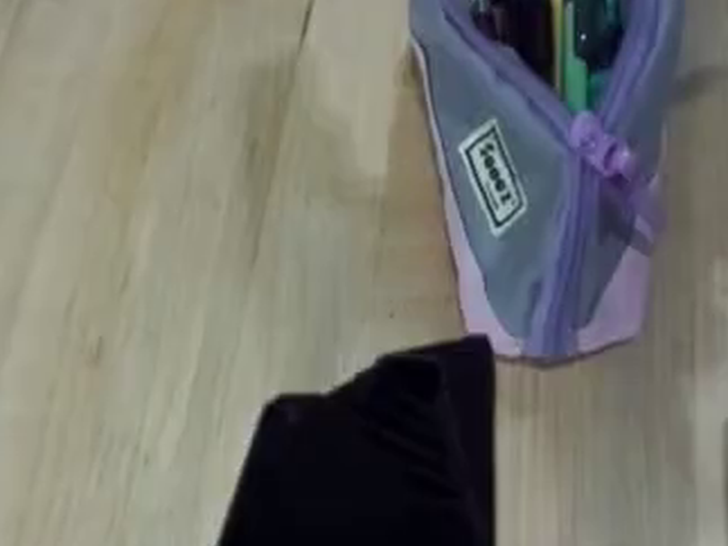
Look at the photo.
Prompt: Please tell me the depth of point (118,526) as seen from the camera. Use a full sentence.
Response: The camera sees point (118,526) at a depth of 31.7 cm.

Prompt: Check: point (199,524) nearer than 78 cm to camera? Answer yes or no.
Response: Yes.

Prompt: Could you tell me how far apart point (118,526) and point (571,298) really are? Use a full sentence.
Response: The actual distance between point (118,526) and point (571,298) is close to 18.6 cm.

